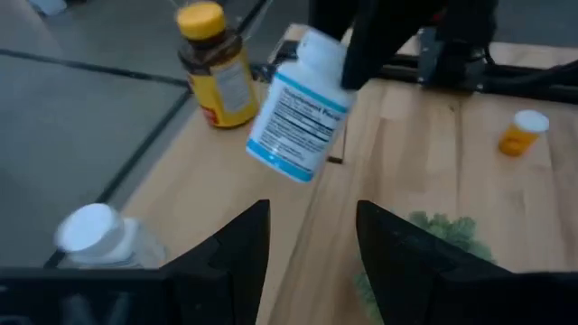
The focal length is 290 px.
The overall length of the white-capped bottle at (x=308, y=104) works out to 8.2 centimetres.
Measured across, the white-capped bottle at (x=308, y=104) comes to 4.7 centimetres.
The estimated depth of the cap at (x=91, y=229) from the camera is 21.3 centimetres.
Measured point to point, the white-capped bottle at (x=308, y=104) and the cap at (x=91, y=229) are 18.3 centimetres apart.
